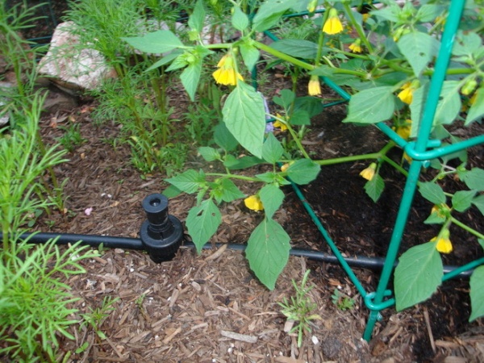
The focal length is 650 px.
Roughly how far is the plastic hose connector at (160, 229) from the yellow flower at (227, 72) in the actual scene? approx. 0.224 metres
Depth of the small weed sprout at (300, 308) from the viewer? approx. 0.708 metres
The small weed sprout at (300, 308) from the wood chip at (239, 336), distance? approx. 0.074 metres
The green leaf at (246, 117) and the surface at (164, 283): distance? approx. 0.257 metres
